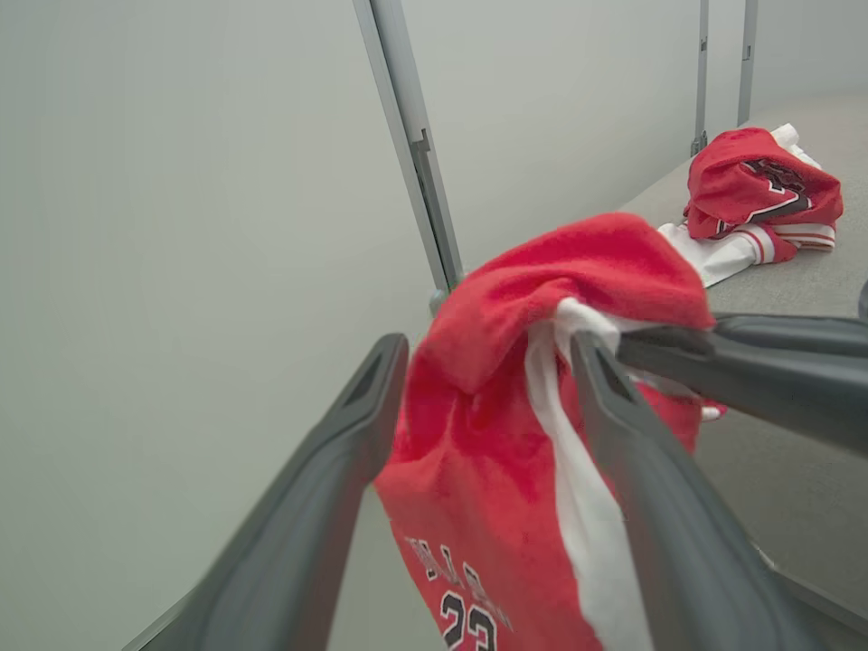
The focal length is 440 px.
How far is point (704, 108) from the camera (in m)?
1.475
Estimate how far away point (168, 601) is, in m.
0.552
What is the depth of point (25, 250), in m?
0.387
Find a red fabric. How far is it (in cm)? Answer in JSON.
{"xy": [754, 186], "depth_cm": 40.4}
